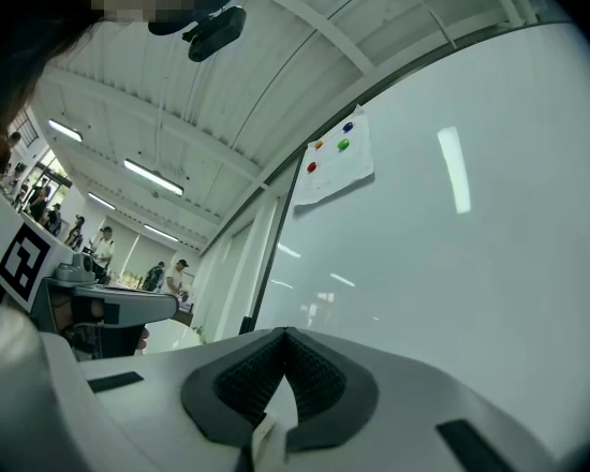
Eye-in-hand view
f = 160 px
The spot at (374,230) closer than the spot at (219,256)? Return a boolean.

True

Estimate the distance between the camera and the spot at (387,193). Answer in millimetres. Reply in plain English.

The estimated depth of the spot at (387,193) from the camera is 196 millimetres.

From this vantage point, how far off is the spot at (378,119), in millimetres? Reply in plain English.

From the lens, the spot at (378,119) is about 291 millimetres away.

